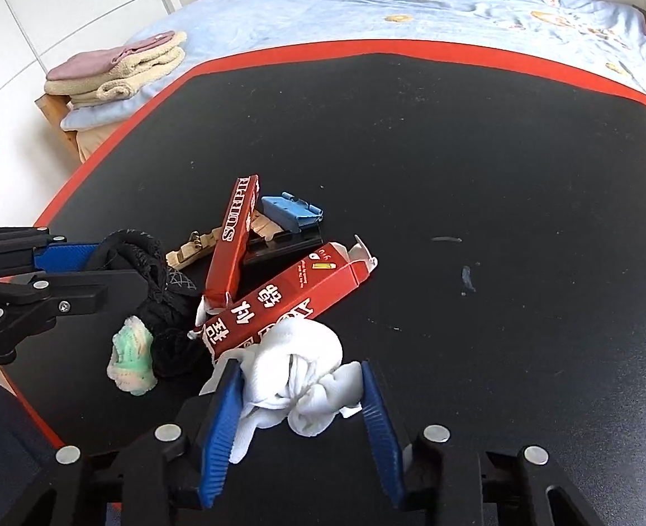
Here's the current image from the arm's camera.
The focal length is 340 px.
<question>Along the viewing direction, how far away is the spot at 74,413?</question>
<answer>About 14.5 cm from the camera.</answer>
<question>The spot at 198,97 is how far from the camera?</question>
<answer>Somewhere near 36.9 cm.</answer>
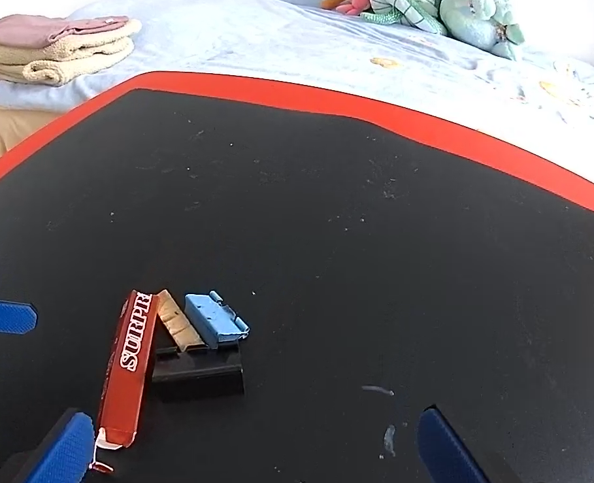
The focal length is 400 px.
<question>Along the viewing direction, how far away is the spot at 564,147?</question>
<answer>About 57.3 cm from the camera.</answer>
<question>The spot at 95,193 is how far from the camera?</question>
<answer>Somewhere near 28.8 cm.</answer>
